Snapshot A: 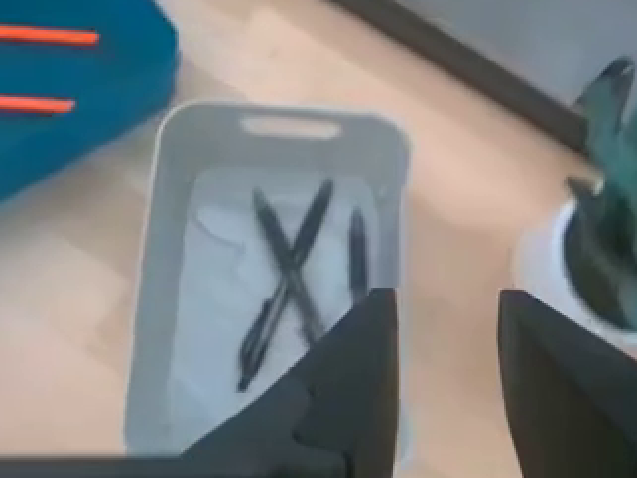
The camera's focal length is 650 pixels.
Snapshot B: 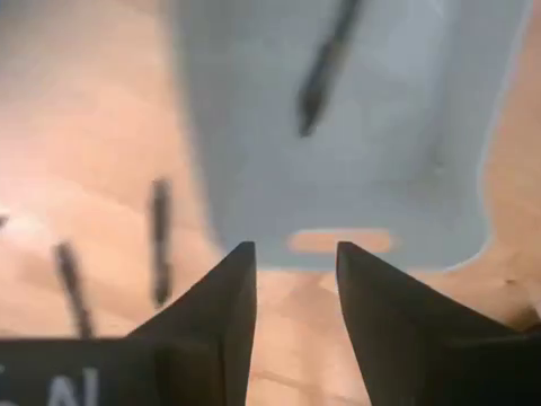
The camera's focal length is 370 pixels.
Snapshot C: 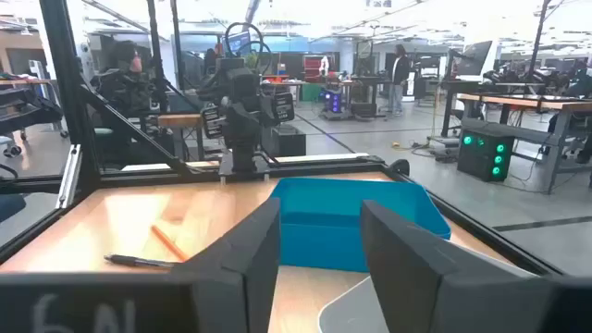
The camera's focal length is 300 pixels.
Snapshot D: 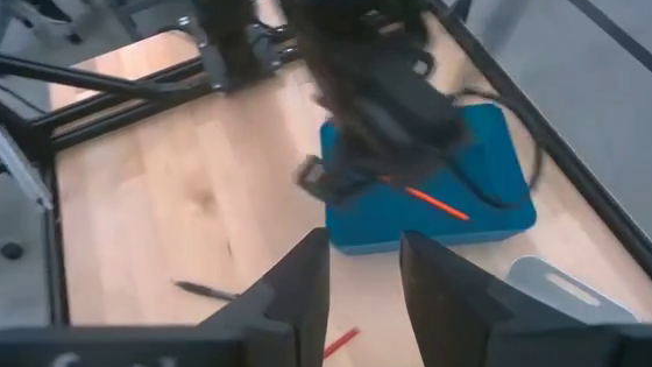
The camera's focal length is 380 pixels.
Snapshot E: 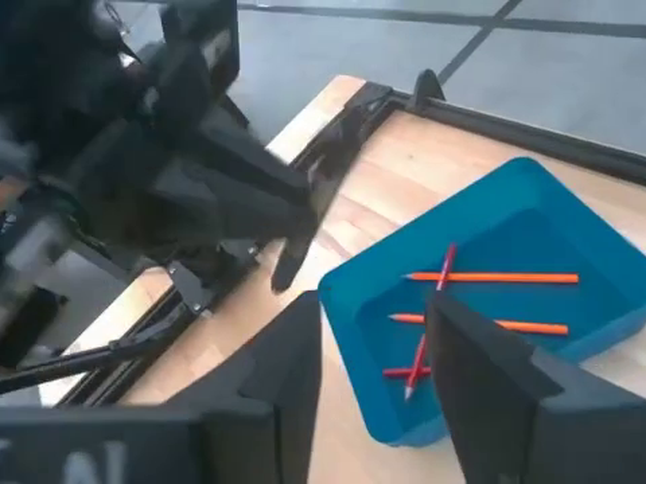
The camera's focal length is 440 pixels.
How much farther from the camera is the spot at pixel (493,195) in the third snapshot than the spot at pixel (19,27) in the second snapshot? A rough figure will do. 267 centimeters
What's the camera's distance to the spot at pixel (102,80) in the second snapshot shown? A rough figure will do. Approximately 23 centimeters
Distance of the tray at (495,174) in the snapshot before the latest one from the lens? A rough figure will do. Approximately 54 centimeters
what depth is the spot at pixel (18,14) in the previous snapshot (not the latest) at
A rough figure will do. Approximately 208 centimeters
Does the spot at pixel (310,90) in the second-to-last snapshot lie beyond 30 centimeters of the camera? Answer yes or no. Yes
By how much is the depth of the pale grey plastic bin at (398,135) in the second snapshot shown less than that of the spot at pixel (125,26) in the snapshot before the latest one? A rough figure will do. 162 centimeters
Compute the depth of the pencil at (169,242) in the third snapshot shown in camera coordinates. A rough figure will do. Approximately 48 centimeters
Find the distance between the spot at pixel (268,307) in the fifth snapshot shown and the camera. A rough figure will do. Approximately 58 centimeters
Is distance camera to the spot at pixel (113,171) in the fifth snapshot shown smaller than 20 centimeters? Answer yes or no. Yes
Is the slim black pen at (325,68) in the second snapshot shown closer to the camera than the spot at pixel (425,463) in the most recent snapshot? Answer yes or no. Yes
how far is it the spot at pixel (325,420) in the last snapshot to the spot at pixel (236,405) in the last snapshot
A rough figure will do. Approximately 43 centimeters
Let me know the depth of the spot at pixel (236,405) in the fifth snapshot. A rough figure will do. Approximately 6 centimeters
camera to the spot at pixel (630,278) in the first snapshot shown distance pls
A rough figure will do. Approximately 30 centimeters
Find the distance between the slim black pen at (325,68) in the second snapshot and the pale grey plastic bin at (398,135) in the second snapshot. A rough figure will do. Approximately 6 centimeters
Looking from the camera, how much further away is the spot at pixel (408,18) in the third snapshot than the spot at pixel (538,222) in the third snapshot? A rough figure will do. Approximately 213 centimeters
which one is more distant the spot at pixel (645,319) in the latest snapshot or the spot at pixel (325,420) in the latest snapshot The spot at pixel (325,420) in the latest snapshot
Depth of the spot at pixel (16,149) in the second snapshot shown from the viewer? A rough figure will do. Approximately 26 centimeters
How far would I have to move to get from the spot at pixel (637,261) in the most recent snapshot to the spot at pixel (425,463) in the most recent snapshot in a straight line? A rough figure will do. Approximately 24 centimeters
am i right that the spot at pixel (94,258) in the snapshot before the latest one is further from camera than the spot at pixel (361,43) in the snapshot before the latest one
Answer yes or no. Yes
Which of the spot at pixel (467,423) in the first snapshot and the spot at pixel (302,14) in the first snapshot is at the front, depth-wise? The spot at pixel (467,423) in the first snapshot
